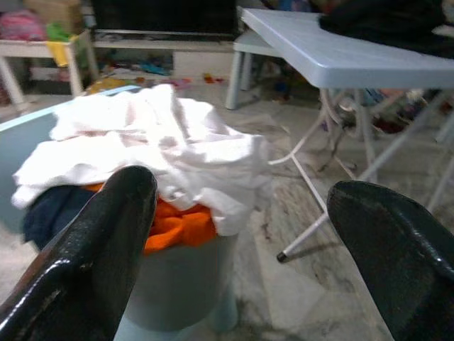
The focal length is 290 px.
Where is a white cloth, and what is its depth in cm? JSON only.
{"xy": [203, 163], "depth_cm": 34.0}
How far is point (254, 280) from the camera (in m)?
0.967
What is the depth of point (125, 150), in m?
0.337
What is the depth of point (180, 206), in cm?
33.2
